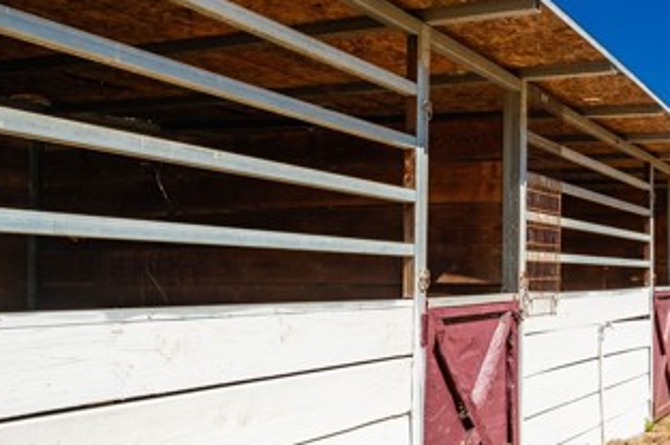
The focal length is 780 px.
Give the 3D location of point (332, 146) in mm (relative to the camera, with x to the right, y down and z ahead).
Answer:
(1, -581, 6070)

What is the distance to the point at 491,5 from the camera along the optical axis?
3.98 m

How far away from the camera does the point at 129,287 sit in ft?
22.9

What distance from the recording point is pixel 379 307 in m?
3.88

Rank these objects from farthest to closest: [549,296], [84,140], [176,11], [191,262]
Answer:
[191,262] > [549,296] > [176,11] > [84,140]

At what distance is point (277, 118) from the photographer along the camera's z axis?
6542 mm

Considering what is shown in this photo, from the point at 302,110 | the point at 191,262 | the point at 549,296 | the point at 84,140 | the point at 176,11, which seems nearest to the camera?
the point at 84,140

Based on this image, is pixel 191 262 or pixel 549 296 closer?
pixel 549 296

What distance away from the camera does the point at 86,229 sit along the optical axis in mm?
2468

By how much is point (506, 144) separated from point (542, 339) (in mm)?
1460

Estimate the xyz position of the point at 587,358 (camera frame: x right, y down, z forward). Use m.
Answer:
(2.15, 1.16, 6.39)

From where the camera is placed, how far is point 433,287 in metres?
5.89

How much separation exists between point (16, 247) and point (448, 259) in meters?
3.72

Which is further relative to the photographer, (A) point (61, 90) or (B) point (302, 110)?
(A) point (61, 90)

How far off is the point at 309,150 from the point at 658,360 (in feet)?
15.8

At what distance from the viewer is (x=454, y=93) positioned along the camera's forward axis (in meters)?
5.93

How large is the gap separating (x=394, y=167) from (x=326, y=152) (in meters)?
0.62

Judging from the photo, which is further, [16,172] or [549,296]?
[16,172]

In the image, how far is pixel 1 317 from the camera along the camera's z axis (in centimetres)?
228

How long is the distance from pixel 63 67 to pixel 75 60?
0.49 feet

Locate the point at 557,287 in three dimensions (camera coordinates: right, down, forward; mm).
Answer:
(1770, 518, 6004)

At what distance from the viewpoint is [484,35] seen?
4.49 m

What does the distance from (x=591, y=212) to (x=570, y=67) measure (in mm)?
4599
